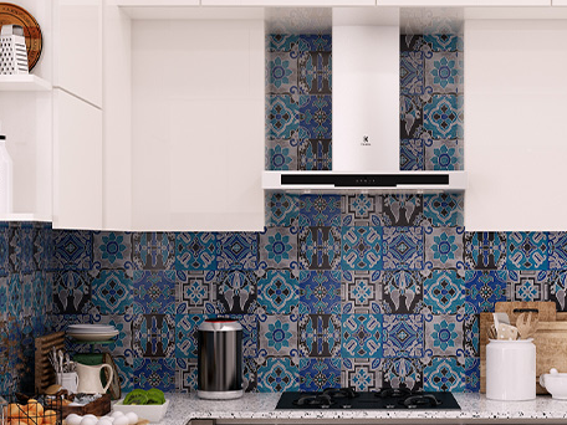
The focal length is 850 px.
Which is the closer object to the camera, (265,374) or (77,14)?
(77,14)

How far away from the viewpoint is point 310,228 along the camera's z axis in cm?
355

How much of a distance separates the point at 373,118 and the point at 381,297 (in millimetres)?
753

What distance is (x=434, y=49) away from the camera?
3535mm

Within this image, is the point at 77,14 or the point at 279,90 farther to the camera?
the point at 279,90

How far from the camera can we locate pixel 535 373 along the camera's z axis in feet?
10.4

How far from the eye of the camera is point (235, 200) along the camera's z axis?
3253 mm

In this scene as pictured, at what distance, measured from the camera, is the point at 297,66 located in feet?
11.7

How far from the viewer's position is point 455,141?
351 centimetres

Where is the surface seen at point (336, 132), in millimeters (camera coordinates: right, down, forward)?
(205, -307, 3289)

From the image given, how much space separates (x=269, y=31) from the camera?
11.4 ft

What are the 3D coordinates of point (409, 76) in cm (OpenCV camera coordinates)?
(53, -56, 354)

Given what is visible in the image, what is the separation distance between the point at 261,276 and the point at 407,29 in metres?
1.17

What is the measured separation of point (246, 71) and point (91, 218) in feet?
2.81

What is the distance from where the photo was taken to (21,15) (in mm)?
2528

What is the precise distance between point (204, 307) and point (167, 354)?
0.81 ft

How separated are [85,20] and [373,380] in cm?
177

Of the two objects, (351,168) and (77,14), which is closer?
(77,14)

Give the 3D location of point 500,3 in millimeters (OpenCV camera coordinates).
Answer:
(785, -757, 3067)

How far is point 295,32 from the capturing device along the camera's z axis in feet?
11.5

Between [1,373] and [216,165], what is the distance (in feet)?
3.46
